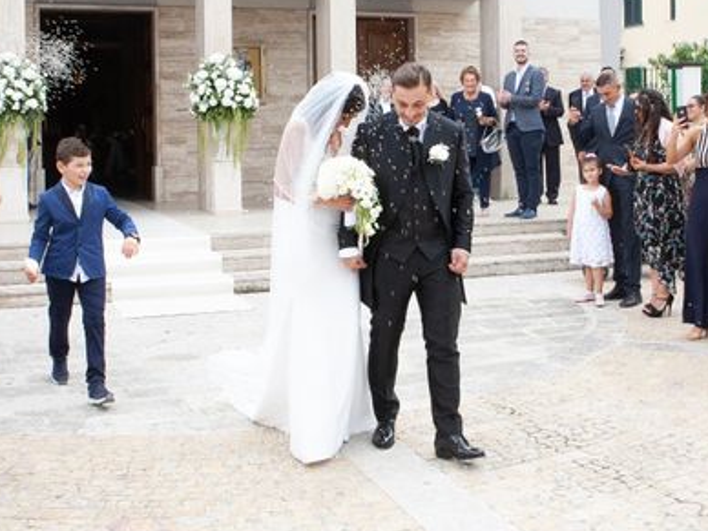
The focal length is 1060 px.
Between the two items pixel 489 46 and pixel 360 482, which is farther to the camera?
pixel 489 46

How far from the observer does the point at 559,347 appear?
8280mm

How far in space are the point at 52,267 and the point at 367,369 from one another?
2.34 meters

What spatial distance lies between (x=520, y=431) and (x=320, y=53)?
10.3m

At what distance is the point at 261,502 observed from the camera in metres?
5.13

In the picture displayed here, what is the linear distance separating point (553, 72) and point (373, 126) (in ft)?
43.4

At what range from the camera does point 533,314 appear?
9.68 metres

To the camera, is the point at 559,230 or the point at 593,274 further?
the point at 559,230

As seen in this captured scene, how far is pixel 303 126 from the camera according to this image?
5781mm

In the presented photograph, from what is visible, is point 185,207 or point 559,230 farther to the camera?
point 185,207

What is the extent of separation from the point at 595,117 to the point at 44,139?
14010mm

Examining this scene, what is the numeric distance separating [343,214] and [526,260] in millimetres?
6947

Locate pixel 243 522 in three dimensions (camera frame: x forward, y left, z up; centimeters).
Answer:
(487, 49, -115)

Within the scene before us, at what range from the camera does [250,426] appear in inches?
254

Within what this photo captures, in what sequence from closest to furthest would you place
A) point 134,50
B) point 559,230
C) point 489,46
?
point 559,230, point 489,46, point 134,50

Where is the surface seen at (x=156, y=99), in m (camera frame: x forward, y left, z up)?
(17.22, 3.16, 2.67)

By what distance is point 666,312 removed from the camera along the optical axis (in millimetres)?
9551

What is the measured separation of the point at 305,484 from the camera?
5.38 meters

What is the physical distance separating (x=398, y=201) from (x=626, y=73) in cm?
2768

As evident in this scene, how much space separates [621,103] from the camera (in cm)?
1016

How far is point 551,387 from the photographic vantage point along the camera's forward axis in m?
7.08

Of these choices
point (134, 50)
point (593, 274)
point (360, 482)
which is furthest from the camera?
point (134, 50)

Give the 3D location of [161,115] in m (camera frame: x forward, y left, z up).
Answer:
(17.24, 3.08, 2.41)
